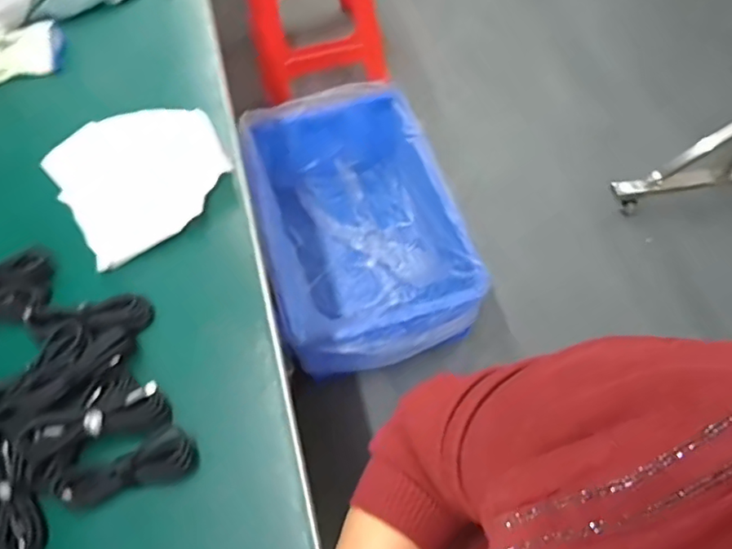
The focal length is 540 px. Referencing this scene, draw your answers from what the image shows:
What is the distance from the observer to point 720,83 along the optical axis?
2.10 m

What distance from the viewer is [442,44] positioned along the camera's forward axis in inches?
67.26

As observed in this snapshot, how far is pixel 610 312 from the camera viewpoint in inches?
59.07

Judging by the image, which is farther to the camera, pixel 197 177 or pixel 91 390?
pixel 197 177

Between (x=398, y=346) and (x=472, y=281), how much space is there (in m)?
0.21

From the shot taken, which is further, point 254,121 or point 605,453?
point 254,121

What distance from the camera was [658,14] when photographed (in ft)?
6.99

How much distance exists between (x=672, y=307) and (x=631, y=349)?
1.37m

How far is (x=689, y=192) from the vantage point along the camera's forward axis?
4.593 ft

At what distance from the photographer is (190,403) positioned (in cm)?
57.4

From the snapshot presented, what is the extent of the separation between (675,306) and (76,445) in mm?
1440

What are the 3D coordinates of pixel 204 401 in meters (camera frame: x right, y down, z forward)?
(-0.172, 0.136, 0.585)

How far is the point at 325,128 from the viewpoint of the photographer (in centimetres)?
142.7

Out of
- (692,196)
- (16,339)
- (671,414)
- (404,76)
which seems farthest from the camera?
(404,76)

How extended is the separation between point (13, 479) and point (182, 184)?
30.2 cm

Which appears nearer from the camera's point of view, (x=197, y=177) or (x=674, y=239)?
(x=197, y=177)

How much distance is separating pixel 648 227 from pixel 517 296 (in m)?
0.39

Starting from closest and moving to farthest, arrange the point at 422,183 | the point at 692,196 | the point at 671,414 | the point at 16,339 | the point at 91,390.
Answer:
the point at 671,414 < the point at 91,390 < the point at 16,339 < the point at 422,183 < the point at 692,196

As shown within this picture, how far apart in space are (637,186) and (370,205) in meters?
0.70

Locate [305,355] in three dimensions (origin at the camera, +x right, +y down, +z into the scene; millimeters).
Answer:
(-120, 163, 1097)

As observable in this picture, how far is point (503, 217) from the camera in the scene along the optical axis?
5.115 feet

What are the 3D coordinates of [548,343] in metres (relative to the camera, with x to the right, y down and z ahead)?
(0.532, 0.201, 1.568)

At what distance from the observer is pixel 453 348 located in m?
1.31
